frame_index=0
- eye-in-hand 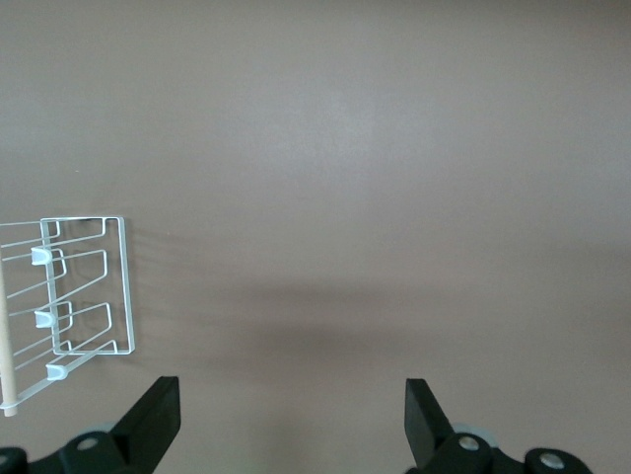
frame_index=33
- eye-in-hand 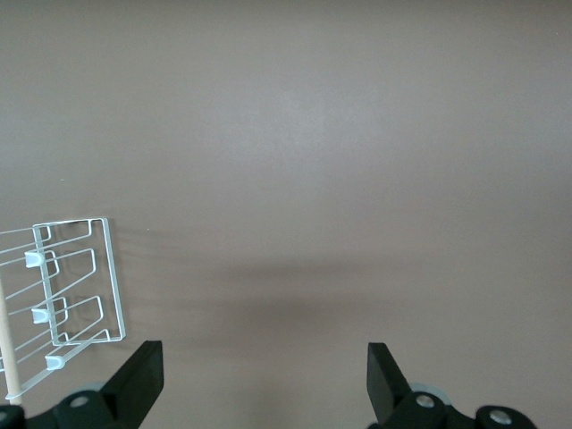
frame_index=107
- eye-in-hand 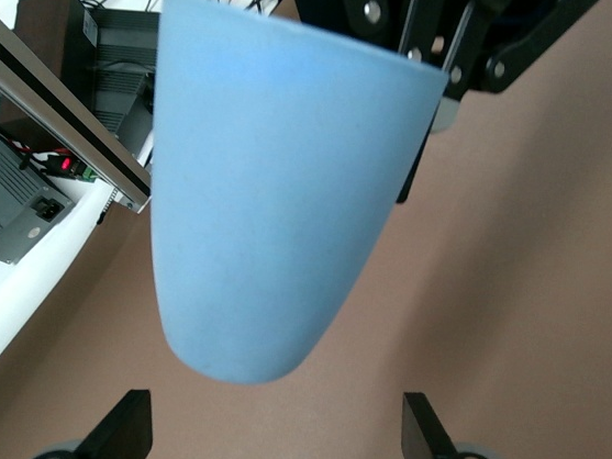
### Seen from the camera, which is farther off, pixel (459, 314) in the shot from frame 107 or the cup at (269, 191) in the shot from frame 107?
Pixel (459, 314) in the shot from frame 107

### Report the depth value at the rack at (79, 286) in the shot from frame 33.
Approximately 0.631 meters

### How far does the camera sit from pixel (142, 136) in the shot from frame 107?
Approximately 0.632 meters

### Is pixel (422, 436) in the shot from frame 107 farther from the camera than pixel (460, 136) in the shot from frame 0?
No

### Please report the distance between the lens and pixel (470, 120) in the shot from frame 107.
Approximately 0.562 meters

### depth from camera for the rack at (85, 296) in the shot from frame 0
Approximately 0.629 meters

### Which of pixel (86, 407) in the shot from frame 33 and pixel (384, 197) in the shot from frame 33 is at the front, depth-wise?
Pixel (86, 407) in the shot from frame 33

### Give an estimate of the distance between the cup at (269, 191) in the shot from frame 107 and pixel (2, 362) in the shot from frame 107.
Approximately 0.579 meters

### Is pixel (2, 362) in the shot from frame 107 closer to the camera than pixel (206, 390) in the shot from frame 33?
Yes

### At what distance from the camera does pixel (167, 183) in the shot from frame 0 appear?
Approximately 0.601 meters

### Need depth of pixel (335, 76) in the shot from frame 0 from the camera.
Approximately 0.569 meters

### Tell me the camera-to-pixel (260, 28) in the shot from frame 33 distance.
Approximately 0.568 meters

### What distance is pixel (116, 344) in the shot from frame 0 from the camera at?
Approximately 0.634 meters

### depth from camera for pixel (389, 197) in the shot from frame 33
Approximately 0.590 meters

